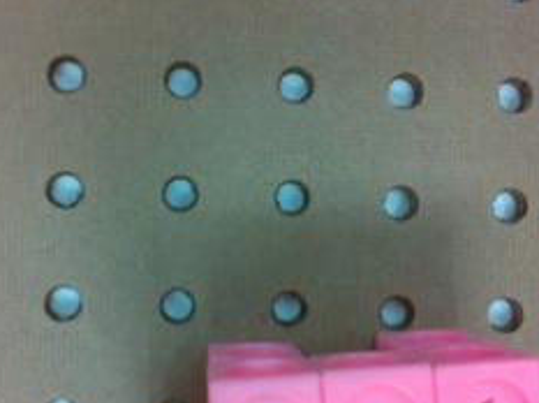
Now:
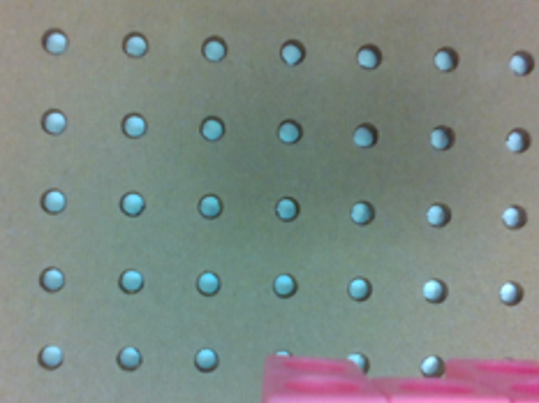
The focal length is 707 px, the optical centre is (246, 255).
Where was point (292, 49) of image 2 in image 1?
out of view
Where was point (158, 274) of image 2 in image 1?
[103, 293]
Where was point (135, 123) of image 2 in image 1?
[68, 71]
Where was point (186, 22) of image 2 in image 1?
out of view
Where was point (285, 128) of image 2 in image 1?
[289, 79]
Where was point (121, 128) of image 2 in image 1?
[47, 77]
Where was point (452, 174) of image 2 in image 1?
[530, 147]
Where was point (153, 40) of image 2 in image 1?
out of view
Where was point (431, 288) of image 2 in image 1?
[498, 310]
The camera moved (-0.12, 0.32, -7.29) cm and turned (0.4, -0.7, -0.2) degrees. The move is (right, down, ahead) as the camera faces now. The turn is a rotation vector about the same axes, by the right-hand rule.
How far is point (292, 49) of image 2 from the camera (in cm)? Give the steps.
Same point in image 1: out of view, so can't triangulate
Estimated depth ≈ 23.4 cm
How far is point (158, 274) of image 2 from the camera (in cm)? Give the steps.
Same point in image 1: (103, 293)
Lens distortion: small
Corrected for the turn = (103, 293) rotated by (-0.4, 0.7, 0.2) degrees = (112, 297)
Disparity in x = 112 - 158 = -46 px
Pixels from centre = 112 - 246 = -134 px
Depth = (focal length × move right - pixels from centre × move ahead) / disparity = (707 × (-0.12) - (-134) × (-7.29)) / (-46) = (-84.84 - 976.86) / (-46) = -1061.7 / (-46) = 23.1 cm
